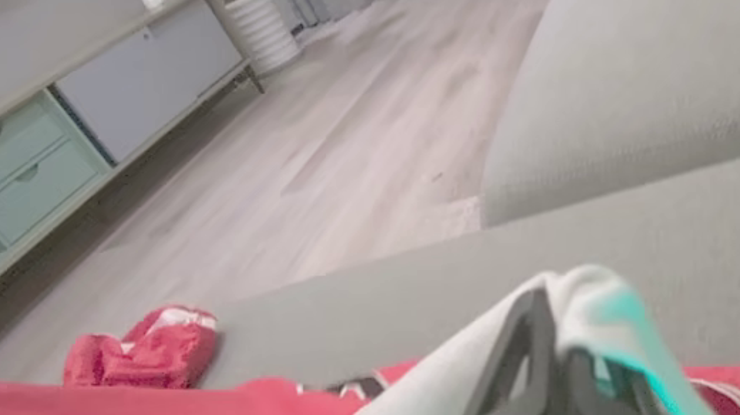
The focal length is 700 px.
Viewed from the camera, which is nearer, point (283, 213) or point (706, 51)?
point (706, 51)

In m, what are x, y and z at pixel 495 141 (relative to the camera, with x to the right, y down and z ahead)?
(0.147, -0.079, 0.825)

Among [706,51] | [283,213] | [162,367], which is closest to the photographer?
[162,367]

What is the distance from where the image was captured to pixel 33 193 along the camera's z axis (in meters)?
2.436

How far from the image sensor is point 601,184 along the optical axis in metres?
0.684

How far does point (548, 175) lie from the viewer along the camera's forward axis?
716 mm

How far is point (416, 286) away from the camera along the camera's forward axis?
562mm

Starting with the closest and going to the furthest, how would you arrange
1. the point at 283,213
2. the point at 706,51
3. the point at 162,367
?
the point at 162,367
the point at 706,51
the point at 283,213

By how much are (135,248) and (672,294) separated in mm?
2216

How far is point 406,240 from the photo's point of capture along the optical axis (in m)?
1.539

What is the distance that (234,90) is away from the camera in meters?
3.716

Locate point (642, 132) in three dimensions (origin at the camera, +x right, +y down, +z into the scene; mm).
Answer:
(267, -77, 665)

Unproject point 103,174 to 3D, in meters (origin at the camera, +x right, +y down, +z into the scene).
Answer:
(-0.863, -0.105, 2.655)

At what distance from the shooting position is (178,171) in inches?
115.80

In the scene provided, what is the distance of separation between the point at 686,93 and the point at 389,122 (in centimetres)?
159.5

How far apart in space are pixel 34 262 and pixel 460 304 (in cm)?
262.6

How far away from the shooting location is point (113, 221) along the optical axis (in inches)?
110.62

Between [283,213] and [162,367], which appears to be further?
[283,213]

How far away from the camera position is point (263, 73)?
371.2 cm

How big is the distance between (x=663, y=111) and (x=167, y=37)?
8.648 ft

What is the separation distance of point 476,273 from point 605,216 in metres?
0.108

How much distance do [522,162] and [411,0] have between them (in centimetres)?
315.1
